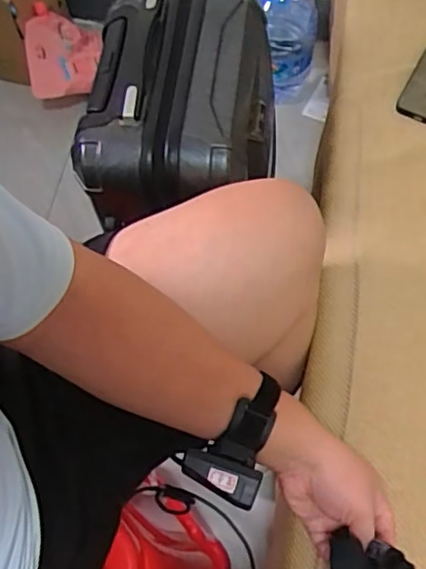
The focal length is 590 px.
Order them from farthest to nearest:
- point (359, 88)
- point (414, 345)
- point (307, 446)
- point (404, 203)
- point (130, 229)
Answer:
point (359, 88) → point (404, 203) → point (414, 345) → point (130, 229) → point (307, 446)

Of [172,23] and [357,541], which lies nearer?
[357,541]

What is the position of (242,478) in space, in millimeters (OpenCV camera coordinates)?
(25, 163, 493)

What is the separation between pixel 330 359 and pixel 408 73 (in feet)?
1.415

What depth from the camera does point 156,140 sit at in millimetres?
713

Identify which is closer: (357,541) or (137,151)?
(357,541)

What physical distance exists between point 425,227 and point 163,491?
47.1 cm

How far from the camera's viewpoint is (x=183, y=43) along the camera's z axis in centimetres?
77.6

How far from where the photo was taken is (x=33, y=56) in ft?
4.284

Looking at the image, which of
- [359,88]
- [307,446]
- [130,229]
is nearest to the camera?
[307,446]

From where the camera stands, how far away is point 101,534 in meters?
0.542

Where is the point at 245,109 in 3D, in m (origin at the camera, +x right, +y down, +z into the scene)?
(0.040, -0.215, 0.736)

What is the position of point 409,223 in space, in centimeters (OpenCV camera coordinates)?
(24.7, -7.6, 73.1)

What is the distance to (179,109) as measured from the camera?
72.6 centimetres

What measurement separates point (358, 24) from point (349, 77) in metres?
0.117

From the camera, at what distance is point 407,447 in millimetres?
618

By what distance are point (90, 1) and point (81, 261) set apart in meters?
1.195

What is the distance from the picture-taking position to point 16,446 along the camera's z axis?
0.477 m

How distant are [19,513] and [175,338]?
0.174 metres

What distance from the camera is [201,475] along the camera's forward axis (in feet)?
1.637

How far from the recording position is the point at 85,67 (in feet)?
4.349

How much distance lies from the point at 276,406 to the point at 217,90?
41.2 cm

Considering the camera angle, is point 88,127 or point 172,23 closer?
point 88,127
